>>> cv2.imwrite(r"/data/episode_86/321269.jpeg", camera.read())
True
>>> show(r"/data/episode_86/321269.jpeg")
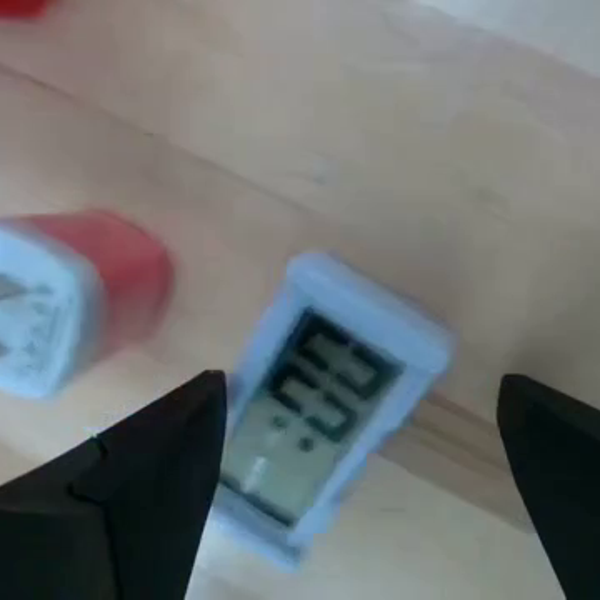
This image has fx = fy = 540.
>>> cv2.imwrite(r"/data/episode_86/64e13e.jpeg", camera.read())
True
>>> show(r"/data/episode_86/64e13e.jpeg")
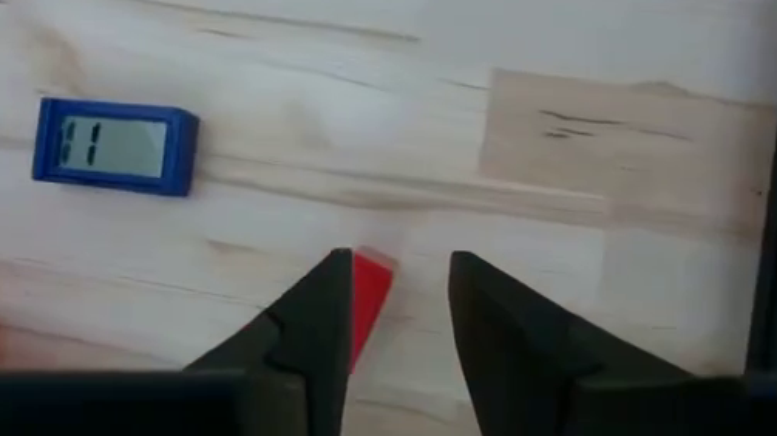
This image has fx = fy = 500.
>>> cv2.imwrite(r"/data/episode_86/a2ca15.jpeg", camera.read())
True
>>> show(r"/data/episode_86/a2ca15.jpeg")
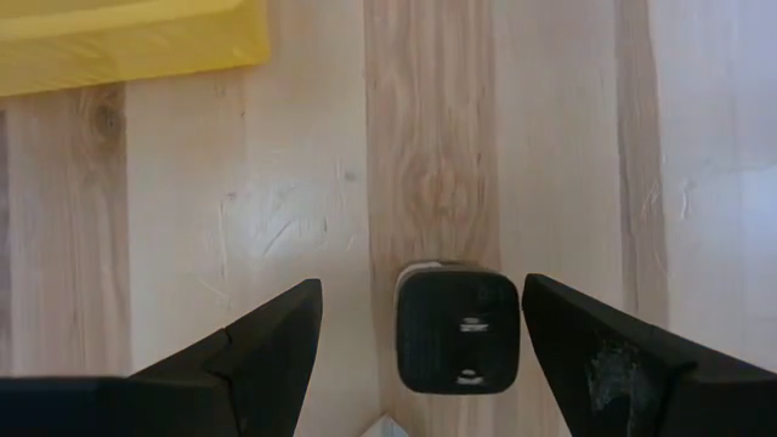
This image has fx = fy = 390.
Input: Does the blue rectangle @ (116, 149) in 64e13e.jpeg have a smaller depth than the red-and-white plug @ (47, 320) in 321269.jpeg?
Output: No
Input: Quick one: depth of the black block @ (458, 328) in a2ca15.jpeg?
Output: 0.106 metres
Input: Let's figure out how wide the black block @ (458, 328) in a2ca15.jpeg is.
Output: 0.034 metres
